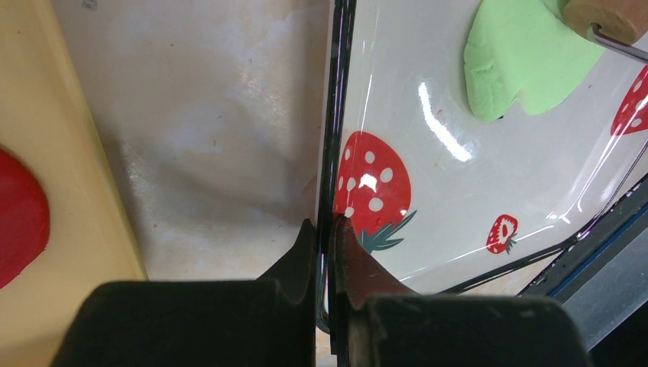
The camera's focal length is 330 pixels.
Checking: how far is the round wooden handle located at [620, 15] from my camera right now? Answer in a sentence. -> The round wooden handle located at [620, 15] has a depth from the camera of 4.8in.
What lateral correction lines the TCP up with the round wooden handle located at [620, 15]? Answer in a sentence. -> Measured sideways from the fingers, the position of the round wooden handle located at [620, 15] is 4.3in right.
